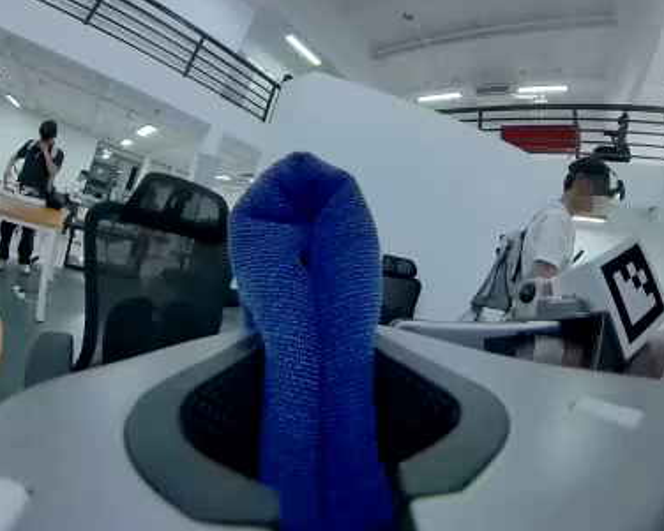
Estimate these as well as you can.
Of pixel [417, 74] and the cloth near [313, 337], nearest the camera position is the cloth near [313, 337].
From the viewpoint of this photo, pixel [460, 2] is 3.01m away.
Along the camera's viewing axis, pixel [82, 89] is 2.28m out.
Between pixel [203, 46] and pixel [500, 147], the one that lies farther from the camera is pixel [203, 46].
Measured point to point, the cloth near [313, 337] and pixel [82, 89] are 4.80m apart.
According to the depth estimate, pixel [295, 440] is 0.09m from the camera.
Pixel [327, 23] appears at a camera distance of 3.90m.
